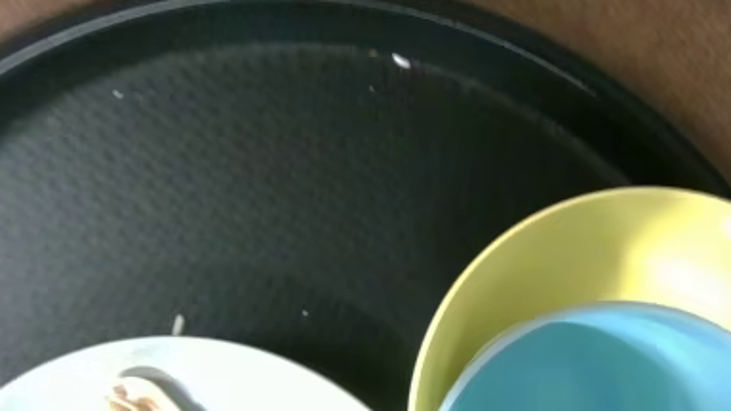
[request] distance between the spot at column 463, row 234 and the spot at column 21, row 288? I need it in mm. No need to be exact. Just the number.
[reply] 152
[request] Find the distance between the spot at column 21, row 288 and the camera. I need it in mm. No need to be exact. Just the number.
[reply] 217
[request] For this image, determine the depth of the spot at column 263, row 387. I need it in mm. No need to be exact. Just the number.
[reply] 200
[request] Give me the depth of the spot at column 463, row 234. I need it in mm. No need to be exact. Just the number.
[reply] 205
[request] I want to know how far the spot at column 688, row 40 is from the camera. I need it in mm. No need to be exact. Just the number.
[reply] 209
